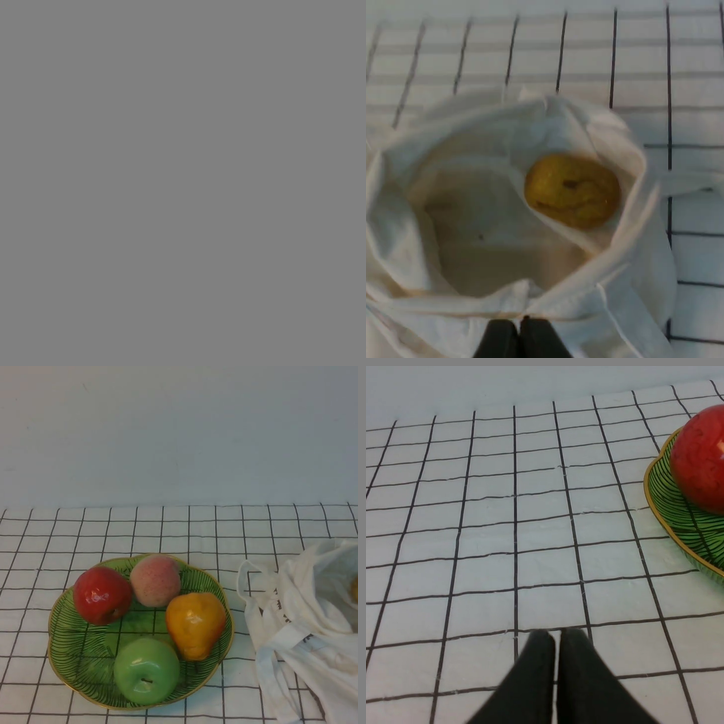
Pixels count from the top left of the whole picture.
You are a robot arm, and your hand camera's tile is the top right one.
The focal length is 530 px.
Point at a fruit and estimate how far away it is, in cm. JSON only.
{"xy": [572, 190], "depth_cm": 37.2}
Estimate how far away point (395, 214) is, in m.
0.333
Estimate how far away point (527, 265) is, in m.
0.397
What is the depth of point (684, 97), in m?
0.477
